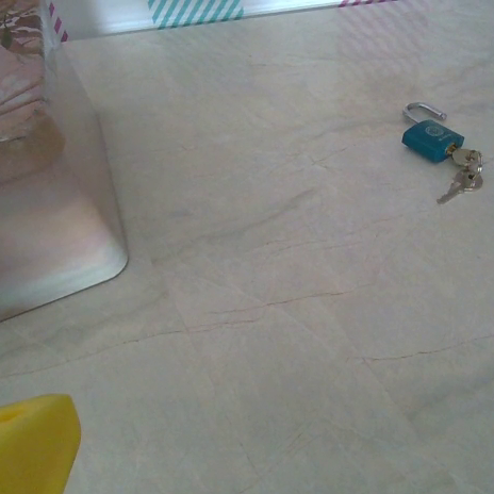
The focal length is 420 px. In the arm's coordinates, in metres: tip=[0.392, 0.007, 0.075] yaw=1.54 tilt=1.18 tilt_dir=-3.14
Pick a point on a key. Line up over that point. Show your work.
Key: pixel (458, 186)
Where the gripper would land: (305, 484)
Error right in the image ≈ 0.088 m
Error up in the image ≈ 0.139 m
Image right, in the arm's axes = (cos(yaw), sin(yaw)) = (cos(1.54), sin(1.54)) = (0.031, 1.000)
Image up, in the arm's axes = (-sin(yaw), cos(yaw)) = (-1.000, 0.031)
Move = error right × image right + error up × image up = 0.088 × (0.031, 1.000) + 0.139 × (-1.000, 0.031) = (-0.136, 0.092) m
New position = tip + move = (0.392, 0.007) + (-0.136, 0.092) = (0.256, 0.099) m
Length of the move = √((-0.136)² + 0.092²) = 0.164 m
Lined up before the move (within 0.02 m)? 0.164 ≥ 0.02, so no
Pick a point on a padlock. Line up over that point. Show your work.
Padlock: pixel (432, 135)
Where the gripper would land: (305, 484)
Error right in the image ≈ 0.080 m
Error up in the image ≈ 0.171 m
Image right, in the arm's axes = (cos(yaw), sin(yaw)) = (cos(1.54), sin(1.54)) = (0.031, 1.000)
Image up, in the arm's axes = (-sin(yaw), cos(yaw)) = (-1.000, 0.031)
Move = error right × image right + error up × image up = 0.080 × (0.031, 1.000) + 0.171 × (-1.000, 0.031) = (-0.169, 0.085) m
New position = tip + move = (0.392, 0.007) + (-0.169, 0.085) = (0.223, 0.092) m
Length of the move = √((-0.169)² + 0.085²) = 0.189 m
Lined up before the move (within 0.02 m)? 0.189 ≥ 0.02, so no
